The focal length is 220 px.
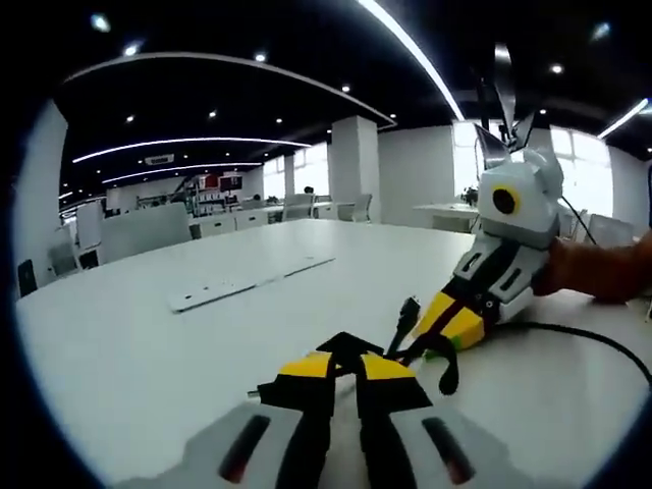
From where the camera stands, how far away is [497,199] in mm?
137

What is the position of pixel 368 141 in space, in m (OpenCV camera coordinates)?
(0.619, -2.351, 4.172)

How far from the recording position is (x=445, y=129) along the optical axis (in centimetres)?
386.2

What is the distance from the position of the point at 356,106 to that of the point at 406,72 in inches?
59.27

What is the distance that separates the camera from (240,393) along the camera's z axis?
0.113 metres

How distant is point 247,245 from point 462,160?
15.573 feet

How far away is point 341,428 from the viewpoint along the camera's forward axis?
0.092m

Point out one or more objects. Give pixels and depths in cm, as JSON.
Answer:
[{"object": "flat cover strip", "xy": [239, 287], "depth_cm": 28.2}, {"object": "plug", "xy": [409, 311], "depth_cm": 19.1}]

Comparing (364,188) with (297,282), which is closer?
(297,282)

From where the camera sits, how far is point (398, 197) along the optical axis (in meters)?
4.930

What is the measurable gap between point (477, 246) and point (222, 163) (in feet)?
22.038

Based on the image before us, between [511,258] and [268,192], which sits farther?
[268,192]

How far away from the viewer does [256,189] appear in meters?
5.562

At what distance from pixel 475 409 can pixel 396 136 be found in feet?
18.348

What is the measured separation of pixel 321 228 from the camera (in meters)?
0.779

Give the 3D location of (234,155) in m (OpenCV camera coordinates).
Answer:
(-3.087, -2.815, 5.372)

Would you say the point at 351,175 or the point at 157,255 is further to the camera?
the point at 351,175

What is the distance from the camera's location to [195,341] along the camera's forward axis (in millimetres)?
160
